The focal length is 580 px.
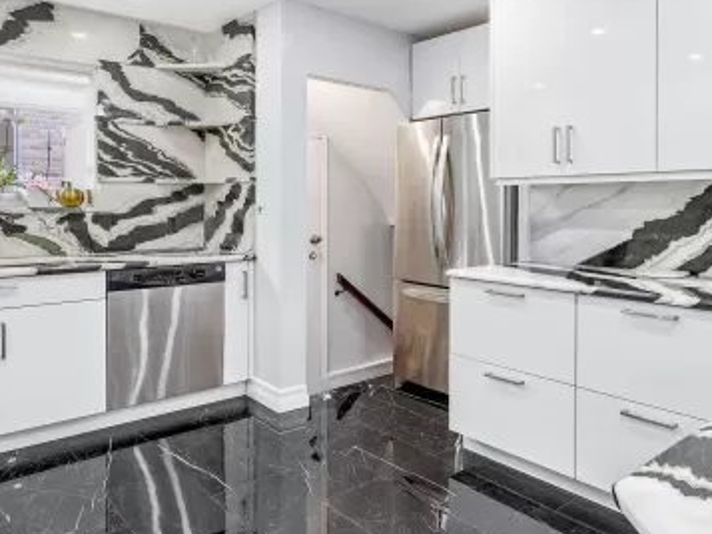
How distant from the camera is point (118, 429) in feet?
10.4

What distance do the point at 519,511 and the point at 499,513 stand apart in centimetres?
8

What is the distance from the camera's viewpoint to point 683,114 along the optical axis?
2145 mm

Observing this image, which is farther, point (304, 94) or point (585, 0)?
point (304, 94)

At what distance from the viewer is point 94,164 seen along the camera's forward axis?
11.7 feet

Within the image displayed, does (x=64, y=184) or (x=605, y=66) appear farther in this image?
(x=64, y=184)

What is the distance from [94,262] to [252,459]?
1361mm

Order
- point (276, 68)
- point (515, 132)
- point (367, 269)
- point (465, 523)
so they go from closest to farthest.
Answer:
point (465, 523) < point (515, 132) < point (276, 68) < point (367, 269)

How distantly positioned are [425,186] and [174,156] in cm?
170

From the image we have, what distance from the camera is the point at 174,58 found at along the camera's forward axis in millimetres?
3776

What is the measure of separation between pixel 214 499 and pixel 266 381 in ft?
3.70

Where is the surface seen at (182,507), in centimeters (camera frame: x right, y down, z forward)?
(-66, 91, 236)

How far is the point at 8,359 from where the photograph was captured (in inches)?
111

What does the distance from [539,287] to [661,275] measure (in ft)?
2.14

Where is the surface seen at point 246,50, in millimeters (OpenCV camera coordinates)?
(-669, -1347, 3469)

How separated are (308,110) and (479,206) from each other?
120cm

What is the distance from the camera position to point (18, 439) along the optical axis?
294cm

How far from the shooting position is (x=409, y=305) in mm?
3665

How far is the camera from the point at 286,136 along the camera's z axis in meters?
3.28

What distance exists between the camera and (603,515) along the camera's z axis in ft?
7.33

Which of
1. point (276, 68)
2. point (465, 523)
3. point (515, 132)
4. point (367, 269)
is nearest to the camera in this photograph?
point (465, 523)

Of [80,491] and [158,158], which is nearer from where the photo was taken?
[80,491]

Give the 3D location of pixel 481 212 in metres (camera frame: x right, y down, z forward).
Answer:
(0.71, -0.32, 3.19)
